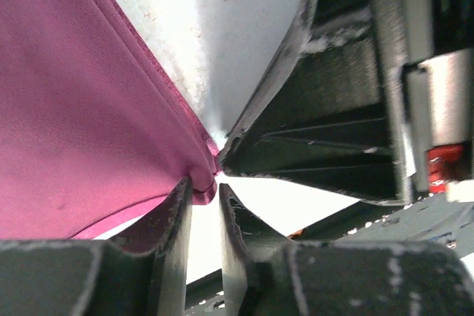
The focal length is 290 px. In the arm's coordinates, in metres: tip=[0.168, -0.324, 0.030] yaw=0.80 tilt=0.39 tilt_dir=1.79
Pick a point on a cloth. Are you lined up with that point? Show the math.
Cloth: pixel (63, 136)
Spot straight below the gripper: (200, 176)
Offset right in the picture ≈ -0.065 m
Offset up in the picture ≈ 0.028 m
Picture right, in the arm's axes = (cos(yaw), sin(yaw)) = (cos(0.80), sin(0.80)) = (0.697, 0.717)
Picture up, in the arm's axes = (-sin(yaw), cos(yaw)) = (-0.717, 0.697)
Move = offset right × picture right + offset up × picture up = -0.065 × (0.697, 0.717) + 0.028 × (-0.717, 0.697) = (-0.065, -0.027) m
Target = tip + move = (0.168, -0.324) + (-0.065, -0.027) = (0.103, -0.351) m
Distance to move = √((-0.065)² + (-0.027)²) = 0.070 m
Lined up (within 0.02 m)? 0.070 ≥ 0.02, so no
